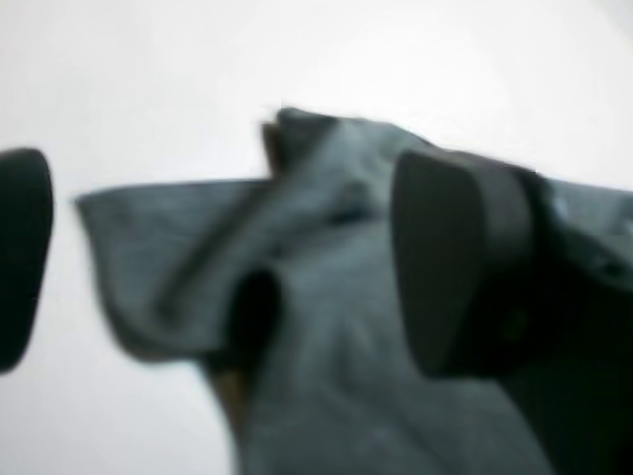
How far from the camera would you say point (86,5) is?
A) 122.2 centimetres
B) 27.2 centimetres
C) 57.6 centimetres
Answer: B) 27.2 centimetres
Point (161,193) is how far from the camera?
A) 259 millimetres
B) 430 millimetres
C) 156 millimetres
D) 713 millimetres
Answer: A) 259 millimetres
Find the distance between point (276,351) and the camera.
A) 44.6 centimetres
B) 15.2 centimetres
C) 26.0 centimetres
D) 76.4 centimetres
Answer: C) 26.0 centimetres
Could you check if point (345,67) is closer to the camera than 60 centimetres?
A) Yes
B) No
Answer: A) Yes
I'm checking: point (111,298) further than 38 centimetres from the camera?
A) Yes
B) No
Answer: B) No
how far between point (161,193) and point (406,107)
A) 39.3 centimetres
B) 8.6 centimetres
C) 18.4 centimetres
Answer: C) 18.4 centimetres
